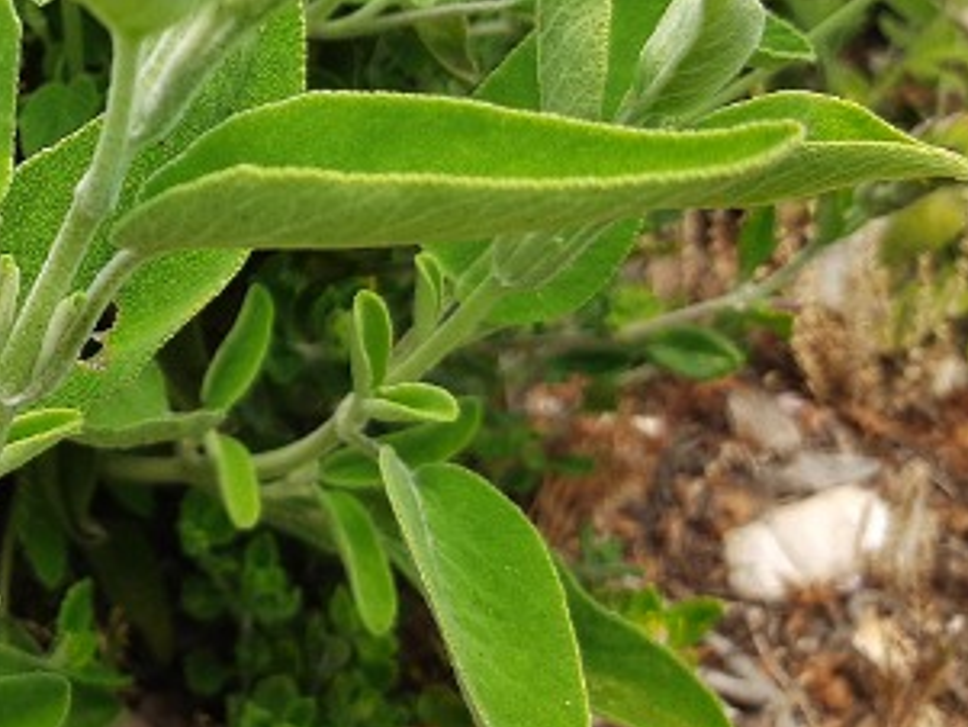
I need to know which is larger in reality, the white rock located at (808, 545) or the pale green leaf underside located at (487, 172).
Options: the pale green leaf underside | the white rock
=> the pale green leaf underside
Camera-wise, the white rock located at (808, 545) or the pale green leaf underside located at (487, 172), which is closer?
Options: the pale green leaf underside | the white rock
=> the pale green leaf underside
